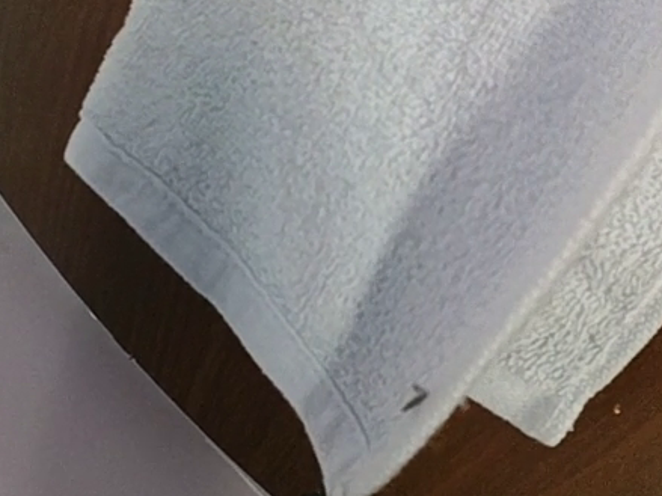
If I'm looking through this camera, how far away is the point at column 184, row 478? It's roughly 0.233 m from the lens.
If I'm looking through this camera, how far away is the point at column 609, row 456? It's roughly 0.109 m from the lens.
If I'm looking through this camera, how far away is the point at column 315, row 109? It's roughly 0.134 m from the lens.
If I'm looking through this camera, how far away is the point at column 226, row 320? It's roughly 0.167 m from the lens.
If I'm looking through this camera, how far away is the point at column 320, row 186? It's roughly 0.139 m from the lens.
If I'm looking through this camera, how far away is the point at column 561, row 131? It's roughly 0.104 m from the lens.
